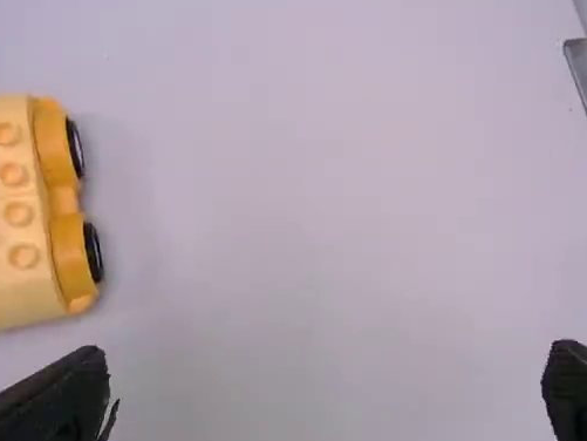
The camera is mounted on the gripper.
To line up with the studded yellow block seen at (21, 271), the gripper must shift left.
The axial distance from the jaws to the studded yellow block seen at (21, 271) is 6.8 centimetres.
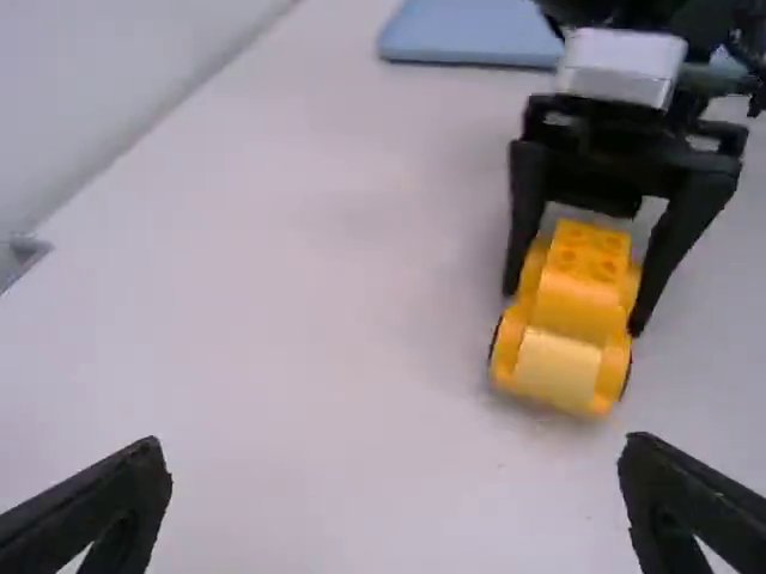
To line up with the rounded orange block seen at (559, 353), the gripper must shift right.
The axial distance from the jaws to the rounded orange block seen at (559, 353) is 9.6 centimetres.
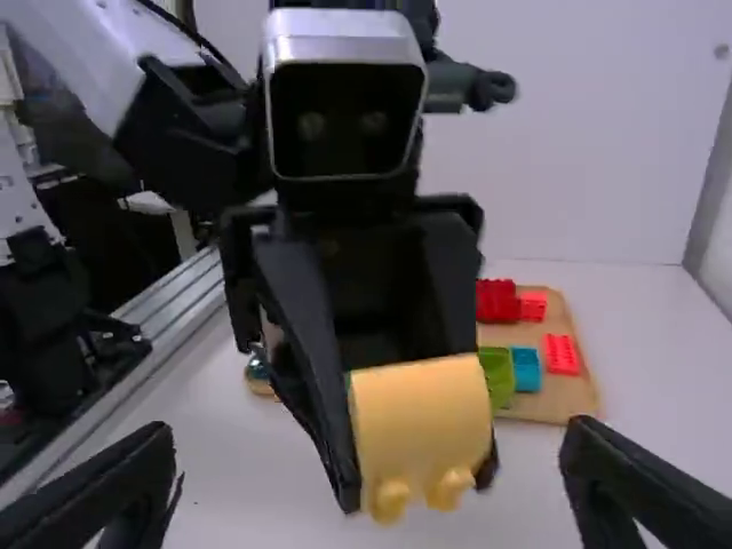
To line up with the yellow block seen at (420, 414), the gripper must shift right.
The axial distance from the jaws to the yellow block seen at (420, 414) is 0.9 centimetres.
